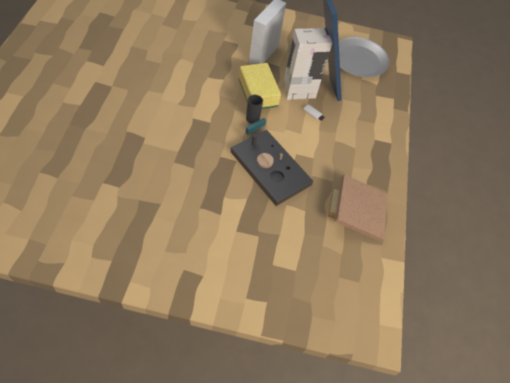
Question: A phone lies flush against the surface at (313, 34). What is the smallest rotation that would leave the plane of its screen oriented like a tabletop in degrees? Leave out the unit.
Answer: 0

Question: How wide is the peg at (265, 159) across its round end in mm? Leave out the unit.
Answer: 33

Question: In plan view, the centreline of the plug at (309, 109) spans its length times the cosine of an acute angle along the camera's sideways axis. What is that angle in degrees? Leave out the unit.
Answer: 42

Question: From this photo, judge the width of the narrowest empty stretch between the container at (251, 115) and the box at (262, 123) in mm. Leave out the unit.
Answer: 6

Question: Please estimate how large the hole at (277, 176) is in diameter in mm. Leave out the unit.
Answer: 29

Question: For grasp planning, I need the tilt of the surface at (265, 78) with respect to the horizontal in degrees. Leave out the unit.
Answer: 0

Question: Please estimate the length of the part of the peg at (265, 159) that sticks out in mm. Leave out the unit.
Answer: 6

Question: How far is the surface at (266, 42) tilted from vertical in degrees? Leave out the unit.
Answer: 0

